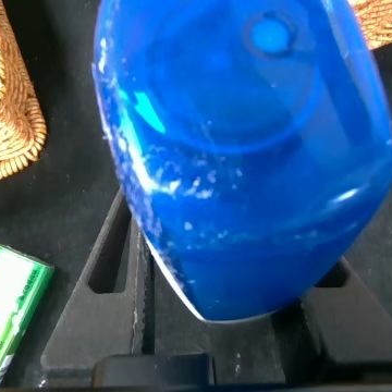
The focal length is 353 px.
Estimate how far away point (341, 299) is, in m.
0.08
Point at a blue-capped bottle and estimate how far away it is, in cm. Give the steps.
Pixel: (245, 152)
Edge pixels: (116, 173), (388, 109)
Span in pixels = √((388 − 116)² + (173 − 109)²) = 279 px
True span ≈ 4.4 cm
Distance from the camera = focal length × true span / span in pixels = 353 × 4.4 / 279 = 5.6 cm
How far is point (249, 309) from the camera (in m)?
0.07
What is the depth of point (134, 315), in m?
0.08
